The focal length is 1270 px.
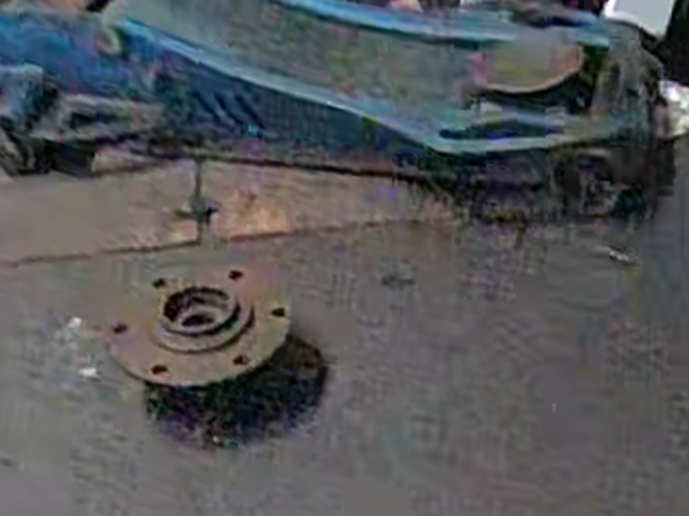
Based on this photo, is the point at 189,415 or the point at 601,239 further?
the point at 601,239

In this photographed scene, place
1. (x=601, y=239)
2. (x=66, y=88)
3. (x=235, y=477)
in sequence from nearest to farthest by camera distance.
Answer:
1. (x=235, y=477)
2. (x=601, y=239)
3. (x=66, y=88)

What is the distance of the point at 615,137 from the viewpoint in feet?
4.669

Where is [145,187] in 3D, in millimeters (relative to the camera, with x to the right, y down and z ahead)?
(-233, -81, 1566)

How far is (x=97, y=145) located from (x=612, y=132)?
24.18 inches

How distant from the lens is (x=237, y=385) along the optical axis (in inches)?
45.37

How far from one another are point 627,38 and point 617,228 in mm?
229

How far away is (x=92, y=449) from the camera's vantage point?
111.7 centimetres

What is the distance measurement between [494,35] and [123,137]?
17.99 inches

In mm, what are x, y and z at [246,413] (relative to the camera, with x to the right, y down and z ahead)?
(-87, 140, 1144)

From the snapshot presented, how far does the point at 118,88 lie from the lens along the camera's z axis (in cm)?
155.6

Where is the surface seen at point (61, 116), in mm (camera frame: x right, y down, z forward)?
(-327, -162, 1560)

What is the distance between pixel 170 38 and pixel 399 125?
295mm

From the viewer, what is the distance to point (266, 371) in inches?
46.10

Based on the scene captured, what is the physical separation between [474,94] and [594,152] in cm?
15.3

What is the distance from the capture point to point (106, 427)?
44.67 inches

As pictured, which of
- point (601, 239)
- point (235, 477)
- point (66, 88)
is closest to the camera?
point (235, 477)

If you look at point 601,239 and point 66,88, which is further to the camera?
point 66,88

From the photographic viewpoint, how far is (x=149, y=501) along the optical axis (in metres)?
1.067

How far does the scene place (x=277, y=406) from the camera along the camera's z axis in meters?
1.159

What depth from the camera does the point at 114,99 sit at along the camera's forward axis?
61.37 inches

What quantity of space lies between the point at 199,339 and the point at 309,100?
16.42 inches

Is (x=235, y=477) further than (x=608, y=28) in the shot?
No
